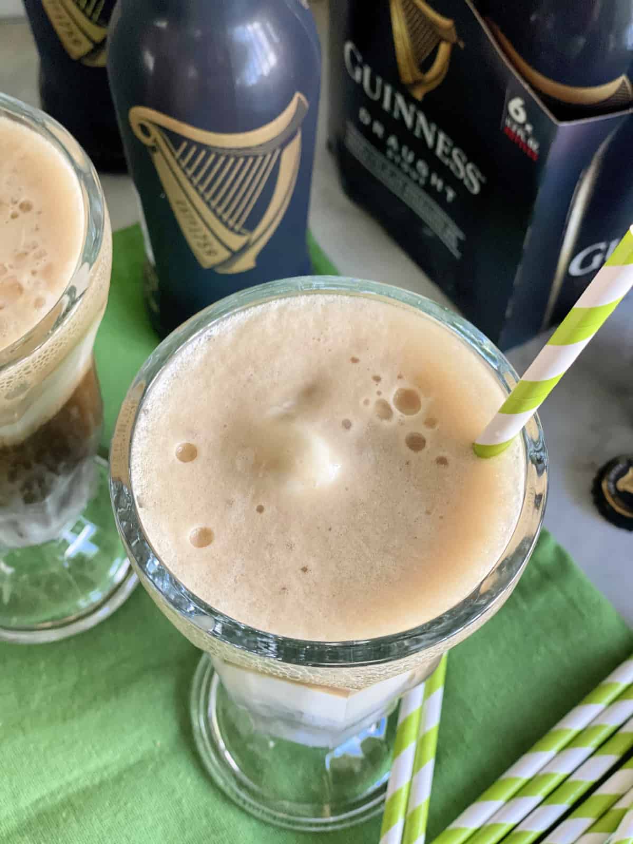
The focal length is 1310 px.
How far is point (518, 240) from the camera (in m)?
0.406
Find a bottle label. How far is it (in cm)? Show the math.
Position in the image: (226, 181)
Edges: (136, 105), (276, 227)
Size in pixels = √((276 - 136)² + (227 - 105)²) = 186 px
Actual size ≈ 5.7 cm
Distance = focal length × actual size / size in pixels = 1310 × 5.7 / 186 = 40.1 cm
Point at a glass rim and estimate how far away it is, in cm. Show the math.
Position in the image: (330, 648)
Edges: (114, 438), (529, 549)
Size in pixels = √((529 - 114)² + (549 - 438)²) = 430 px
Actual size ≈ 10.0 cm
Distance = focal length × actual size / size in pixels = 1310 × 10.0 / 430 = 30.5 cm
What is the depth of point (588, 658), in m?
0.396
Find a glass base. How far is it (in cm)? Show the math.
Position in the image: (289, 764)
Edges: (194, 727), (383, 801)
Size in pixels = √((383 - 194)² + (801 - 727)²) = 203 px
Actual size ≈ 6.2 cm
Distance = focal length × actual size / size in pixels = 1310 × 6.2 / 203 = 40.0 cm
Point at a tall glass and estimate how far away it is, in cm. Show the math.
Position in the image: (300, 686)
Edges: (292, 825), (343, 281)
Size in pixels = √((343 - 292)² + (825 - 281)²) = 546 px
Actual size ≈ 14.4 cm
Distance = focal length × actual size / size in pixels = 1310 × 14.4 / 546 = 34.5 cm
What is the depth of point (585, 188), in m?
0.388
